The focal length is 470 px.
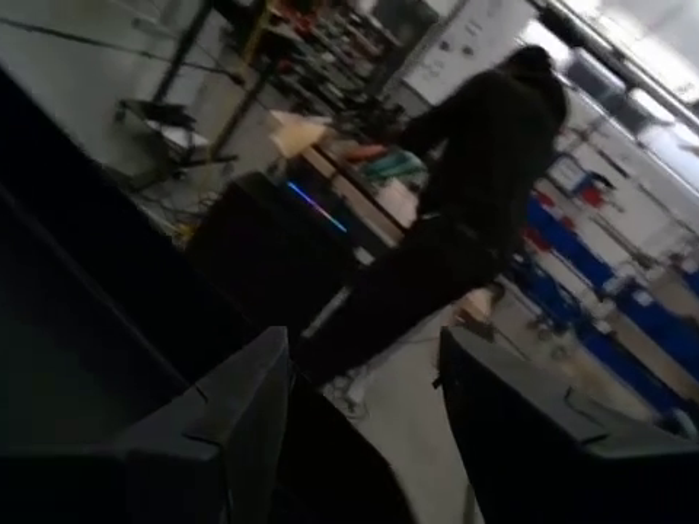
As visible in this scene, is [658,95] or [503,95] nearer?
[503,95]

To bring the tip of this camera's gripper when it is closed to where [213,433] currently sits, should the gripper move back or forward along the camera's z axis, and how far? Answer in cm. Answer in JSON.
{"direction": "back", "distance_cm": 4.9}

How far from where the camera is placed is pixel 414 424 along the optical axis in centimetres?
277.7

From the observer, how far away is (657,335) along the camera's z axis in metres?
4.266

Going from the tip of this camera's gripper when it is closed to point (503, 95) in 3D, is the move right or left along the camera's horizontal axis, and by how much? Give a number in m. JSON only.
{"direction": "right", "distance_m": 0.528}

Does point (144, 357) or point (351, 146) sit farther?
point (351, 146)

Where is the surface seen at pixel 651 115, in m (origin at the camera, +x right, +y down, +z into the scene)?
(2.475, -1.203, 4.088)

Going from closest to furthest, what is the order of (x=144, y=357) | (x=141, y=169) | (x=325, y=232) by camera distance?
(x=144, y=357), (x=325, y=232), (x=141, y=169)

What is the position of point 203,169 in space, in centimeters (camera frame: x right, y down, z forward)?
(-89.6, -56.5, 285.7)

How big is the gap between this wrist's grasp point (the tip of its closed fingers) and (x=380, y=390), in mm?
2784

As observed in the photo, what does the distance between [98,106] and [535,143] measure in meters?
2.293

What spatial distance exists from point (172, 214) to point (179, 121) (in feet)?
2.375

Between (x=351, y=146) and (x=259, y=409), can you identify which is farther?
(x=351, y=146)

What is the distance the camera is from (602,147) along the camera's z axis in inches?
166.19

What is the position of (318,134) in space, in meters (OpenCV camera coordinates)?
(-0.143, -0.571, 2.138)

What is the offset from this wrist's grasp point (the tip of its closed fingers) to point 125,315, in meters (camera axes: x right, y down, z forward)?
(-0.084, 0.000, 0.058)

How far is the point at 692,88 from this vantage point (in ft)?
13.112

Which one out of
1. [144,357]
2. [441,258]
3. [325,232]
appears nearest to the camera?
[144,357]

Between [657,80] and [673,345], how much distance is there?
220.0 centimetres

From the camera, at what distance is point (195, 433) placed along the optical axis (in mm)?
60

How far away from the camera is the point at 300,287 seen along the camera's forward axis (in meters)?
1.881

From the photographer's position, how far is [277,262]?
1.873m

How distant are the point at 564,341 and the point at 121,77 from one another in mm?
4149

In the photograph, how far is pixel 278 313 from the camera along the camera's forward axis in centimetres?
193.0

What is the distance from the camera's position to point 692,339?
13.611ft

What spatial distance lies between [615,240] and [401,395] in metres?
2.632

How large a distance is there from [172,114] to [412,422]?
2285 mm
